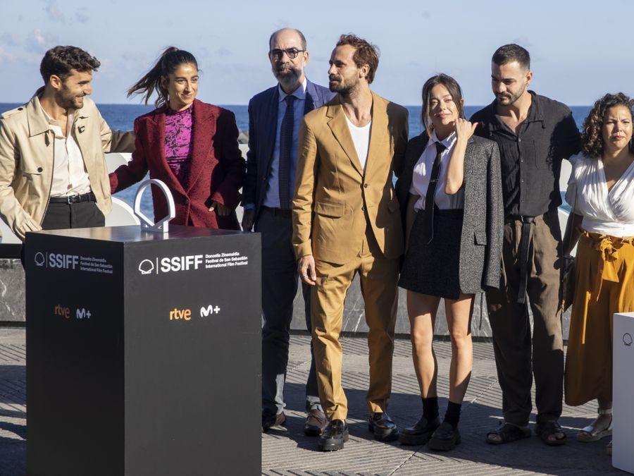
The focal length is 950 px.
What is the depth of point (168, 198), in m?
3.87
